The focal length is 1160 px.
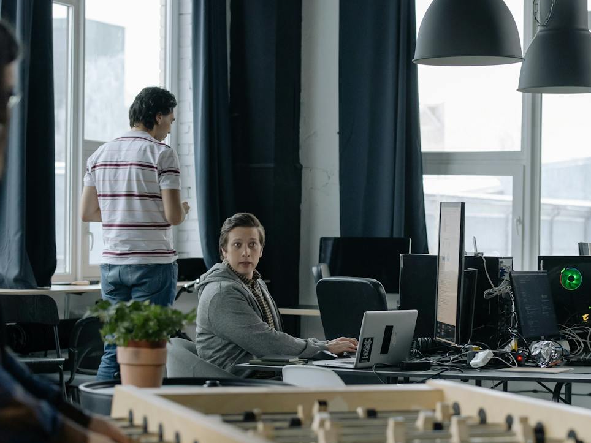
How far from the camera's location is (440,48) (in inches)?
190

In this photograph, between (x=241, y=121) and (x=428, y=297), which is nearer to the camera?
(x=428, y=297)

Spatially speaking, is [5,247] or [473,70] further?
[473,70]

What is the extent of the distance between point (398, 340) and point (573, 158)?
4.42 metres

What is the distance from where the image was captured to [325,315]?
5.60m

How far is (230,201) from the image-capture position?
7934 millimetres

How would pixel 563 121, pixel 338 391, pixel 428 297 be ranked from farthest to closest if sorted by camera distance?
1. pixel 563 121
2. pixel 428 297
3. pixel 338 391

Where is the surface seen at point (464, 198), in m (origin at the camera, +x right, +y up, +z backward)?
(1.21, 0.17, -8.28)

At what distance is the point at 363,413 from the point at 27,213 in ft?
15.6

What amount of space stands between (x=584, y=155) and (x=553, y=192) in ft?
1.09

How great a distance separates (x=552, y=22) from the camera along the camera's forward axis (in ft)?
19.6

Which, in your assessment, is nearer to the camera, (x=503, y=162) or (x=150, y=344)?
(x=150, y=344)

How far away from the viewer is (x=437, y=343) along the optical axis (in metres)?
4.29

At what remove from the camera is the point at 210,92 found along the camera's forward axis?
25.9 ft

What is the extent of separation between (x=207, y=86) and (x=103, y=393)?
528cm

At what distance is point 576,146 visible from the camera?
805 centimetres

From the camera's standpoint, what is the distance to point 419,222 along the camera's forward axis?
319 inches

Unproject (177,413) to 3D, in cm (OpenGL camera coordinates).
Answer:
(-18, -30, -182)

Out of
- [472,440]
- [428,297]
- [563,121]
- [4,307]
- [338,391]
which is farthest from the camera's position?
[563,121]

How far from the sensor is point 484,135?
27.2ft

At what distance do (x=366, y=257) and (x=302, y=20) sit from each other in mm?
2056

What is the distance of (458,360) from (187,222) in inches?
168

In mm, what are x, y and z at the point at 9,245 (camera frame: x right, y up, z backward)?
(-1549, -131, -6393)
